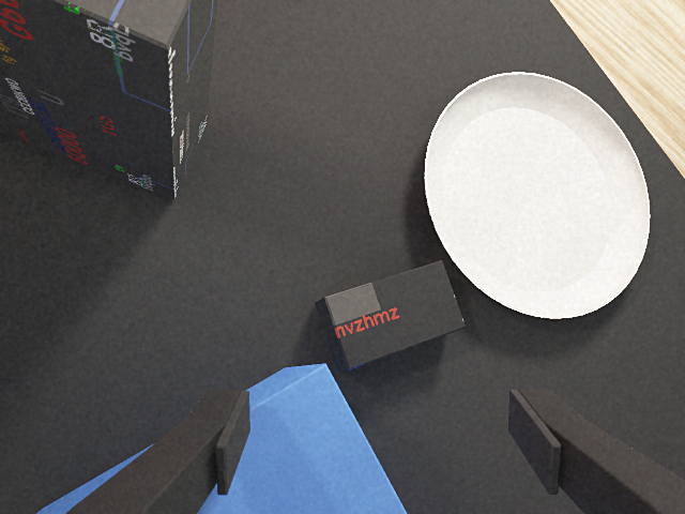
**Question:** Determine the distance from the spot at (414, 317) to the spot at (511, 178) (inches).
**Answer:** 4 in

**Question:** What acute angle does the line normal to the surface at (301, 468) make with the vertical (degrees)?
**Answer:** 0°

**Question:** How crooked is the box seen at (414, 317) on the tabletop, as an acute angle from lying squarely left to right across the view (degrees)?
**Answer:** 19°

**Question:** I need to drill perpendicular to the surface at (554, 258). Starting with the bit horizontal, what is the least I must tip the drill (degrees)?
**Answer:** 90°

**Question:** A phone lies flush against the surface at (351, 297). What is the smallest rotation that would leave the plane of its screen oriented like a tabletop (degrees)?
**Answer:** 1°

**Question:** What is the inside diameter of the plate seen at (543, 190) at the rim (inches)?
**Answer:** 5 in

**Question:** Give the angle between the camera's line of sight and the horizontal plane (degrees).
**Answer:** 71°

